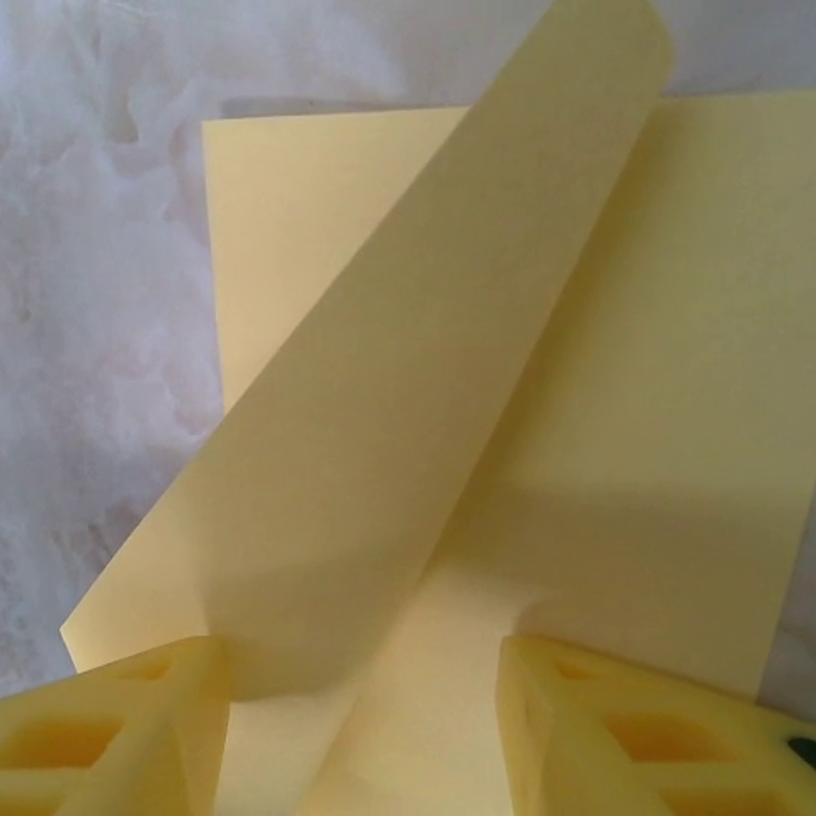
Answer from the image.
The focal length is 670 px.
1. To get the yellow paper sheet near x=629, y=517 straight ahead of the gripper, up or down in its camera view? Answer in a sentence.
Shift up, then it points at the yellow paper sheet near x=629, y=517.
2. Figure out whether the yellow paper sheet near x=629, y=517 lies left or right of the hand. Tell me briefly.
Easy: right.
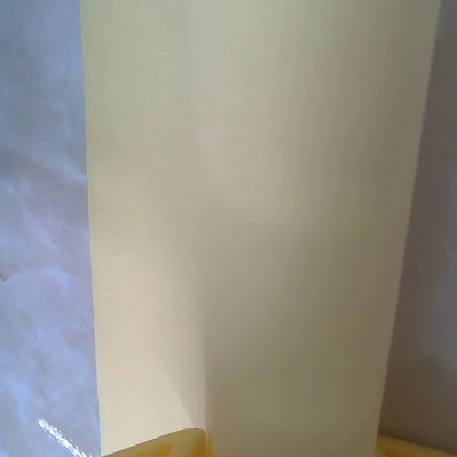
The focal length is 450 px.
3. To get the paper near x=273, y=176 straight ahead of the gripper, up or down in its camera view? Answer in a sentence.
Shift up, then it points at the paper near x=273, y=176.
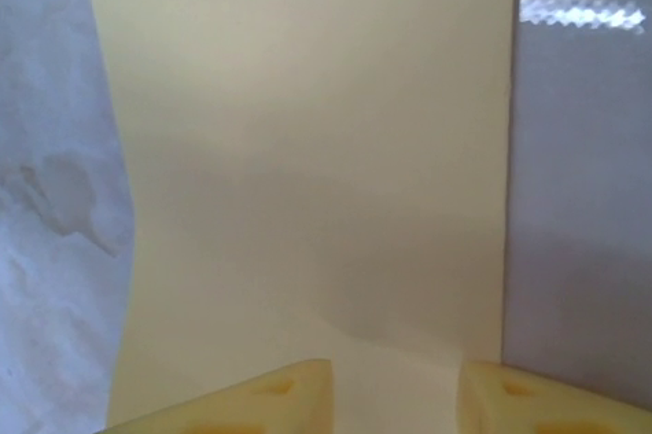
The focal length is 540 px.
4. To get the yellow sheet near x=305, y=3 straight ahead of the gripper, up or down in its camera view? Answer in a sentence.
Shift up, then it points at the yellow sheet.
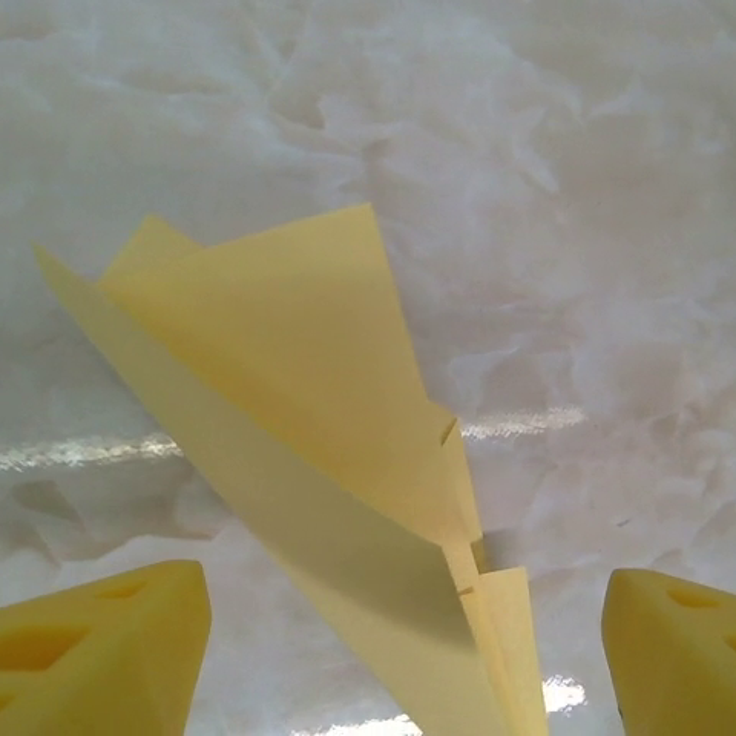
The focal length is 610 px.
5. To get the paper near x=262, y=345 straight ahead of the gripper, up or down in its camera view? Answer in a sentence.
Shift up, then it points at the paper.
